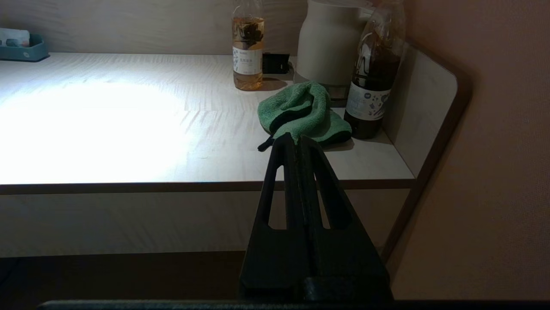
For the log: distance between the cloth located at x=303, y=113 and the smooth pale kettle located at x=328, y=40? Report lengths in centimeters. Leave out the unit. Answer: 14.1
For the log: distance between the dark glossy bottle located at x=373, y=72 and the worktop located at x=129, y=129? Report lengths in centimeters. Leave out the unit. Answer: 41.1
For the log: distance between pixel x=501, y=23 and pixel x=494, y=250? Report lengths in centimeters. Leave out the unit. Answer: 24.6
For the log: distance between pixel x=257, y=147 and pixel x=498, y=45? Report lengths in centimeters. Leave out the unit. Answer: 32.9
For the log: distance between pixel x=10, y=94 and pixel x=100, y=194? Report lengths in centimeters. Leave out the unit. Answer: 37.1
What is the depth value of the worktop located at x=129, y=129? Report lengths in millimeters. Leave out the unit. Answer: 475
